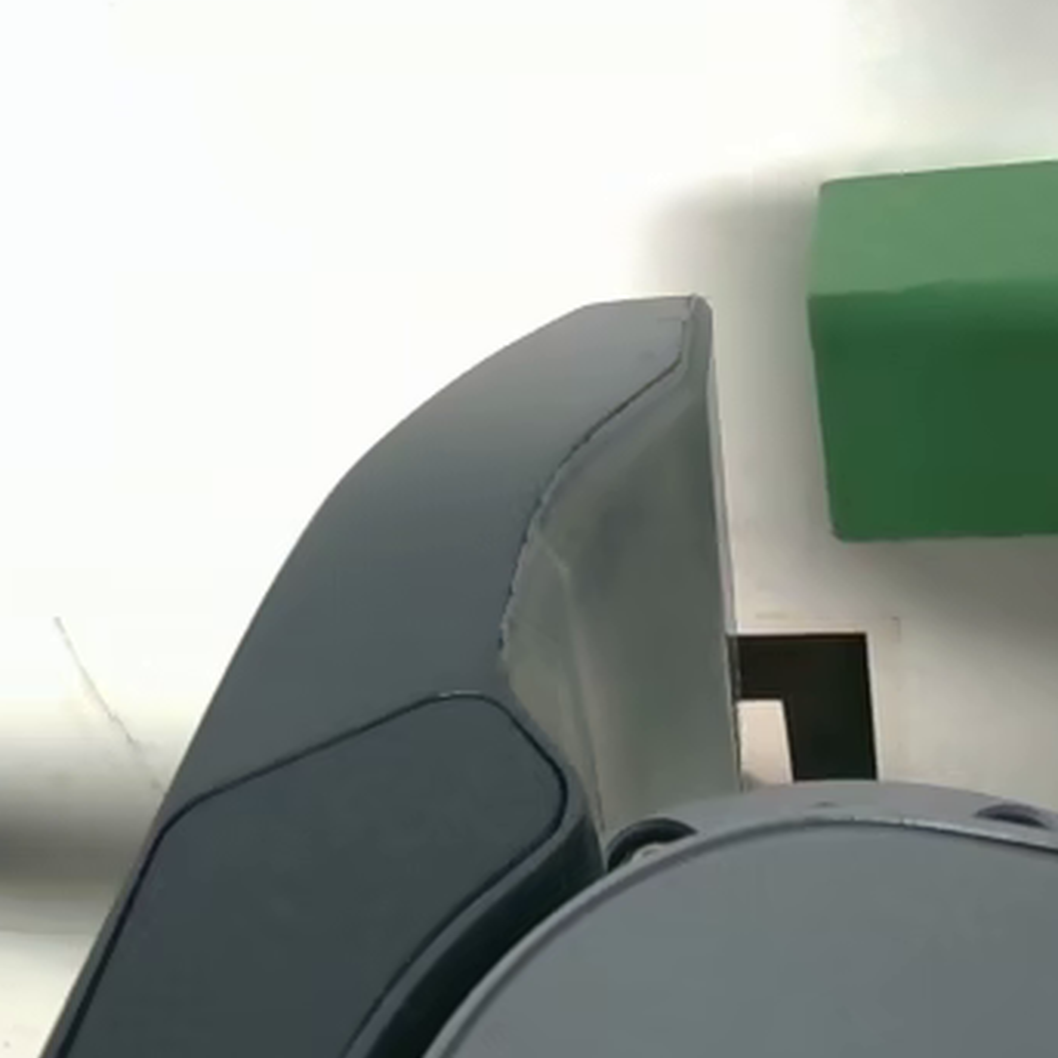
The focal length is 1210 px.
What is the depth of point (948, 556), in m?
0.221
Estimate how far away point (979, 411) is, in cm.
15.4
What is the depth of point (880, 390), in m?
0.155
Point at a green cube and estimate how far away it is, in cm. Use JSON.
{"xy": [970, 350], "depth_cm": 15.0}
